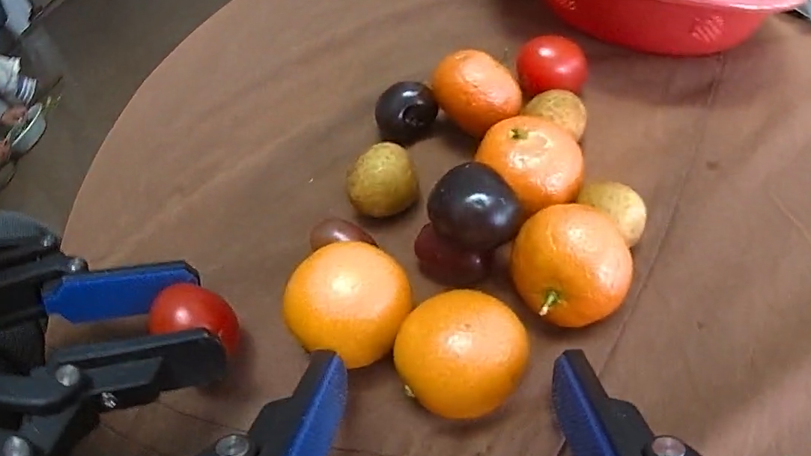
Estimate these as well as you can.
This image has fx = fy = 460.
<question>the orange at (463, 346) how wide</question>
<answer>I'd estimate 35 mm.</answer>
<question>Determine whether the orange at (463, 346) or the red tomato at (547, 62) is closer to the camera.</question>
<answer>It looks like the orange is nearer.</answer>
